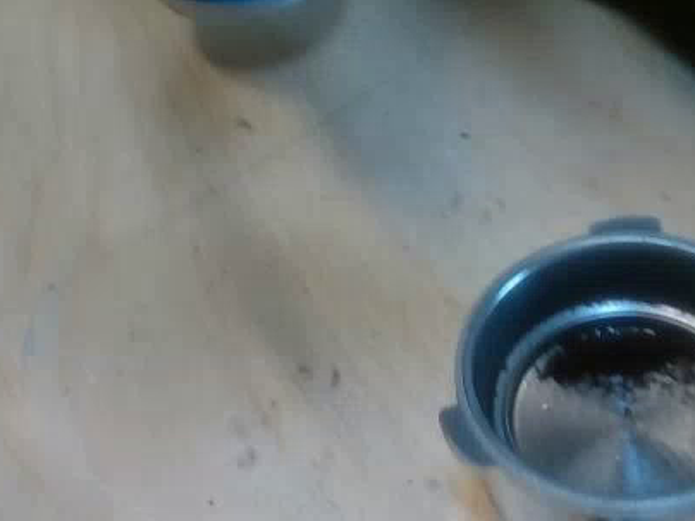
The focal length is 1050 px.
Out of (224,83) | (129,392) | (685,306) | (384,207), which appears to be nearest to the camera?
(685,306)

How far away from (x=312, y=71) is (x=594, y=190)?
80 mm

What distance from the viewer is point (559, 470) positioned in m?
0.200

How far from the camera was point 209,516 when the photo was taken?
21.1 centimetres

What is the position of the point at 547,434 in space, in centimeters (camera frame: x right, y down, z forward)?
(3.9, 3.4, 20.4)

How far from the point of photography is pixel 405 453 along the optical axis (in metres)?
0.218

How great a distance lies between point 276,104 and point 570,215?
0.081 m

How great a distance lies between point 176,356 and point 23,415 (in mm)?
35

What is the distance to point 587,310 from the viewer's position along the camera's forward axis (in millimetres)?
210

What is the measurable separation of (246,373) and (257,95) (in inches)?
3.27

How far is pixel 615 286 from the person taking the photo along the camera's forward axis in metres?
0.207

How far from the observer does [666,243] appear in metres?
0.201

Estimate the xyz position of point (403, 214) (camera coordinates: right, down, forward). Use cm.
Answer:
(1.3, -1.1, 25.3)

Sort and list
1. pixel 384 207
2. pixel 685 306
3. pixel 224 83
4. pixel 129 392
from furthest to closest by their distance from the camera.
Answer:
pixel 224 83
pixel 384 207
pixel 129 392
pixel 685 306

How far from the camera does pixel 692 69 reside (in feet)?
0.908

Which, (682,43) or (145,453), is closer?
(145,453)

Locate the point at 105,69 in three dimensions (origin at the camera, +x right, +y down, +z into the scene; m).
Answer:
(-0.065, -0.051, 0.284)

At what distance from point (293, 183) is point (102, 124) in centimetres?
5.4

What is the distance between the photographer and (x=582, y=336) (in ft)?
0.693

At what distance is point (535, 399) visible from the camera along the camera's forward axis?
0.207 metres

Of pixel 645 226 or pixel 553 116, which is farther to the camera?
pixel 553 116

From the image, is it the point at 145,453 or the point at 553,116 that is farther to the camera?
the point at 553,116

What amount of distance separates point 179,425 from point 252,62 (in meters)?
0.108
